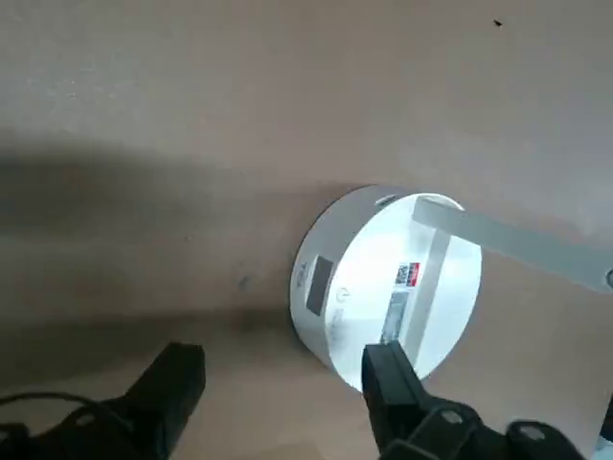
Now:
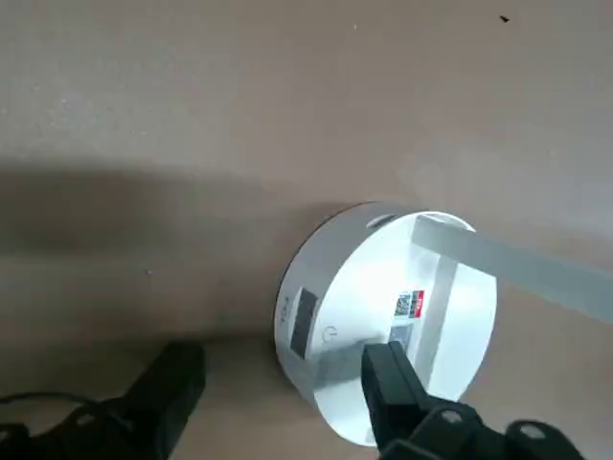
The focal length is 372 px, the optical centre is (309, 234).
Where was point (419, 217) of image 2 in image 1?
[419, 197]
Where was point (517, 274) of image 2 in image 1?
[501, 244]
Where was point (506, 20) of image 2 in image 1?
[499, 24]
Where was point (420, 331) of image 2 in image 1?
[415, 298]
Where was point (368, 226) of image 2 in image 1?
[376, 203]
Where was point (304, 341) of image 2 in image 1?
[320, 300]
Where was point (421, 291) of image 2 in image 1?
[417, 263]
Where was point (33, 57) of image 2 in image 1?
[101, 47]
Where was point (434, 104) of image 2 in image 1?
[433, 99]
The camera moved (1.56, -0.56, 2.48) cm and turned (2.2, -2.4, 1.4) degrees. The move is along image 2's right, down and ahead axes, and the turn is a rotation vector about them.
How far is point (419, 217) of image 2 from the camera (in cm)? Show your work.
Same point in image 1: (419, 197)
Lens distortion: small
Corrected for the turn = (419, 197) rotated by (-2.2, 2.4, -1.4) degrees = (435, 208)
Shift in x = 435 − 419 = 16 px
Pixels from centre = 435 − 309 = 126 px
Depth = (focal length × move right − pixels from centre × move ahead) ÷ shift = (372 × 1.56 − 126 × 2.48) ÷ 16 = (580.32 − 312.48) ÷ 16 = 267.84 ÷ 16 = 16.7 cm
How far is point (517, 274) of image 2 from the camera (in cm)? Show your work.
Same point in image 1: (501, 244)
Lens distortion: small
Corrected for the turn = (501, 244) rotated by (-2.2, 2.4, -1.4) degrees = (522, 254)
Shift in y = 254 − 274 = -20 px
Pixels from centre = 254 − 234 = 20 px
Depth = (focal length × move down − pixels from centre × move ahead) ÷ shift = (372 × (-0.56) − 20 × 2.48) ÷ (-20) = (-208.32 − 49.6) ÷ (-20) = -257.92 ÷ (-20) = 12.9 cm
